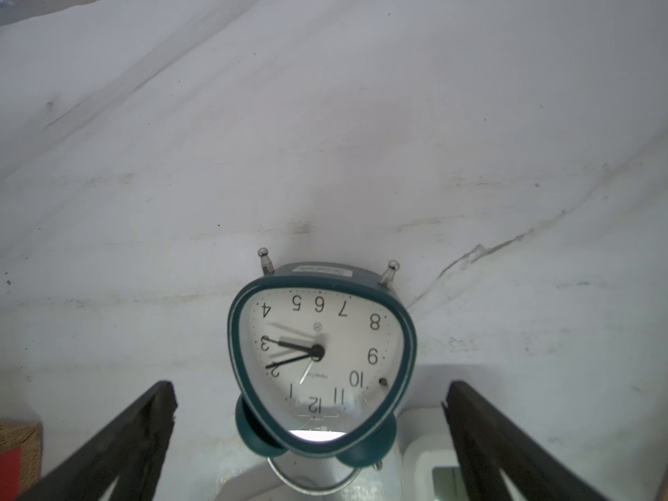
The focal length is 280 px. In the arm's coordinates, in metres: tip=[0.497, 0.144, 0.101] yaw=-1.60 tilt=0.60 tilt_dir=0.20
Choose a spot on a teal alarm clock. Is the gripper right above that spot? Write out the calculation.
Teal alarm clock: pixel (320, 360)
Spot straight below the gripper: (323, 365)
Gap right in the picture ≈ -0.001 m
Gap up in the picture ≈ 0.002 m
Picture right, in the arm's axes = (cos(yaw), sin(yaw)) = (cos(-1.60), sin(-1.60)) = (-0.029, -1.000)
Picture up, in the arm's axes = (-sin(yaw), cos(yaw)) = (1.000, -0.029)
Move = gap right × picture right + gap up × picture up = -0.001 × (-0.029, -1.000) + 0.002 × (1.000, -0.029) = (0.002, 0.001) m
Target = tip + move = (0.497, 0.144) + (0.002, 0.001) = (0.499, 0.145) m
Length of the move = √(0.002² + 0.001²) = 0.002 m
Lined up (within 0.02 m)? 0.002 < 0.02, so yes
